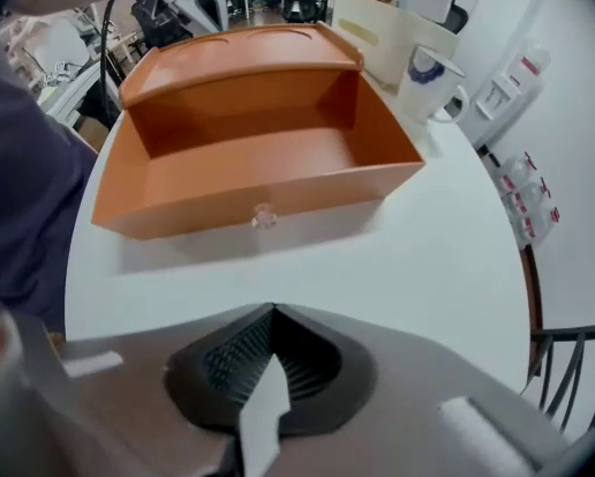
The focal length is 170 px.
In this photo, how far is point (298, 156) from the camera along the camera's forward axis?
161 mm

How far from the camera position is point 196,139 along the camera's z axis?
0.513ft

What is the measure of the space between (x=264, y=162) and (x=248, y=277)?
0.353 ft

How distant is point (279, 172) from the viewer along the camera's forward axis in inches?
6.11

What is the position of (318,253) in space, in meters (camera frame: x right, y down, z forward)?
(0.017, 0.012, 0.142)

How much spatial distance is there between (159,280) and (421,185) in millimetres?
277

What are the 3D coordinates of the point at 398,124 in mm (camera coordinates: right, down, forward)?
(85, -91, 117)

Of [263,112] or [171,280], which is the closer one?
[171,280]

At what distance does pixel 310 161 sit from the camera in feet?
0.526

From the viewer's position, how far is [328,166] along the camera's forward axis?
0.160 meters

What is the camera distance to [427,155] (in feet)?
0.598

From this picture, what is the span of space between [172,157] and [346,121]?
8.01 inches

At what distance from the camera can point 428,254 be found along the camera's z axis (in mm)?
149

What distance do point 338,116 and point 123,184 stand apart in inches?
9.47

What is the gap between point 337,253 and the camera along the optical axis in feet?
0.472

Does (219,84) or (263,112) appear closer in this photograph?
(219,84)

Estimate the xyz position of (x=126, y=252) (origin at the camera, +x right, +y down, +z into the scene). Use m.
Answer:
(-0.169, 0.018, 0.128)

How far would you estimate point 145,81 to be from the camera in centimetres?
9.5

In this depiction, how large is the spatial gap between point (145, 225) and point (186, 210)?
0.146 ft

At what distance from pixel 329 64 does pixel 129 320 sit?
303 mm
